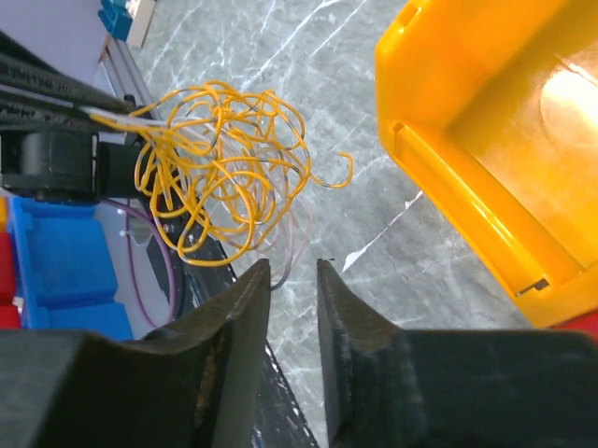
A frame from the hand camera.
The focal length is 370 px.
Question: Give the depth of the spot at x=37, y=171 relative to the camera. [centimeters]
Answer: 32.6 centimeters

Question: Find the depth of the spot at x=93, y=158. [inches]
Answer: 14.4 inches

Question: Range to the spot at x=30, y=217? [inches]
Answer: 20.0 inches

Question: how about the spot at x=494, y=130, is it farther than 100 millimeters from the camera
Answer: yes

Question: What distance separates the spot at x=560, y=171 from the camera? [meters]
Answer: 0.168 meters

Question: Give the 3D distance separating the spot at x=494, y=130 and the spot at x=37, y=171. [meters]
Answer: 0.365 meters

